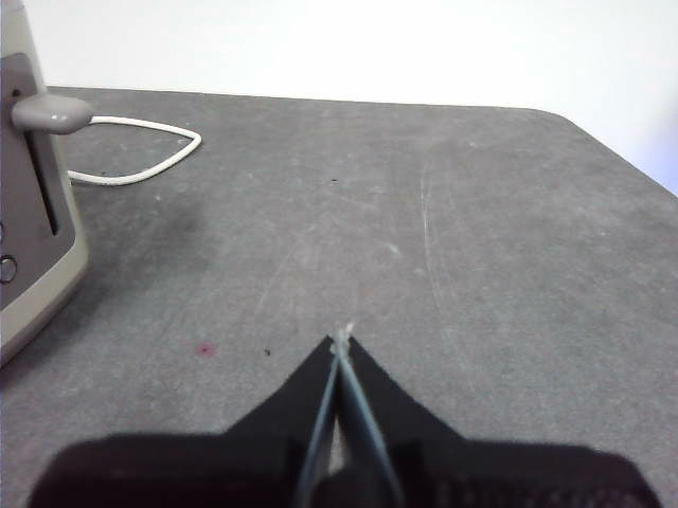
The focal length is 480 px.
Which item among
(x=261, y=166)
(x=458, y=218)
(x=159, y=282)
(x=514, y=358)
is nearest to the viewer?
(x=514, y=358)

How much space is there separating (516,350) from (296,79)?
0.553 m

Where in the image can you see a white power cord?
(156, 169)

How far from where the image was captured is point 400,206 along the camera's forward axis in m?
0.456

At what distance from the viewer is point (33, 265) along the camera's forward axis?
25.3 cm

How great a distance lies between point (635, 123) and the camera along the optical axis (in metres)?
0.782

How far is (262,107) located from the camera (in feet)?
2.212

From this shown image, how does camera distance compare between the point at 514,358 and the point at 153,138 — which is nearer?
the point at 514,358

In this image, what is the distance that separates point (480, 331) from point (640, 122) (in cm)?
66.3

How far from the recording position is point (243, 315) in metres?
0.311

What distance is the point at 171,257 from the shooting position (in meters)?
0.358

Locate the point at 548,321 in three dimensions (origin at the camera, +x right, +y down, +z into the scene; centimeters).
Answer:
(13.8, 4.7, 32.9)

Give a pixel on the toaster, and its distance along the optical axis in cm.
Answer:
[30, 243], 24.9 cm

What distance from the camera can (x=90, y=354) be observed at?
27.5 centimetres

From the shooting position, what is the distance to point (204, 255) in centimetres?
36.4

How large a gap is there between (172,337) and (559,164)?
1.587 ft

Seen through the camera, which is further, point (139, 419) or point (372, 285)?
point (372, 285)

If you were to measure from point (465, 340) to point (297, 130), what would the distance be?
1.286 ft

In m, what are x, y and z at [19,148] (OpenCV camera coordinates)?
(-0.159, -0.050, 0.232)
